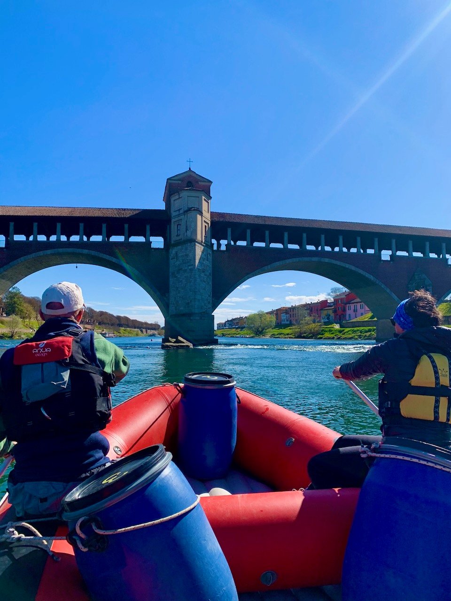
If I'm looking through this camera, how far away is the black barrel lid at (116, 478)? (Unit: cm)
109.5
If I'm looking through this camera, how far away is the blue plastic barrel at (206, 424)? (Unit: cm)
227.8
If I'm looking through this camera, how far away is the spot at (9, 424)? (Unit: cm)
123.2
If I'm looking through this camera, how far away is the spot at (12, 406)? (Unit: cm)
122.5
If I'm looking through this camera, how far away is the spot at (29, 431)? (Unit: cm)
122.8
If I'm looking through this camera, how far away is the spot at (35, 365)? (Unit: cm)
121.8
